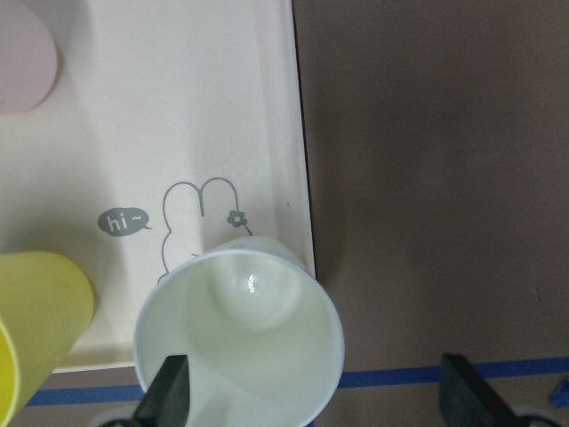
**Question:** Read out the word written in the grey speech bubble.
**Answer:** hi

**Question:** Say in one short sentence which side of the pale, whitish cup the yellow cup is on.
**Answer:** The yellow cup is to the left of the pale cup.

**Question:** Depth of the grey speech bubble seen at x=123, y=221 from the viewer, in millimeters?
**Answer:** 229 millimeters

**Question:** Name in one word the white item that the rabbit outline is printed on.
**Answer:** Tray

